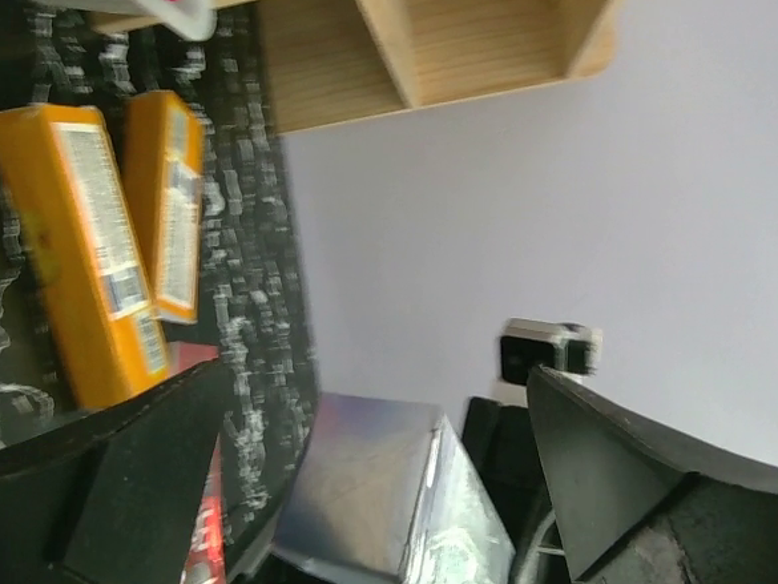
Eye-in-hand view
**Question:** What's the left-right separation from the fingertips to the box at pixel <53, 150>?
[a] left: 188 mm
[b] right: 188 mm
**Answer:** [a]

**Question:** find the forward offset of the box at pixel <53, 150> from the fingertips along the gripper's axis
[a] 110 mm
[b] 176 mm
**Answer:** [b]

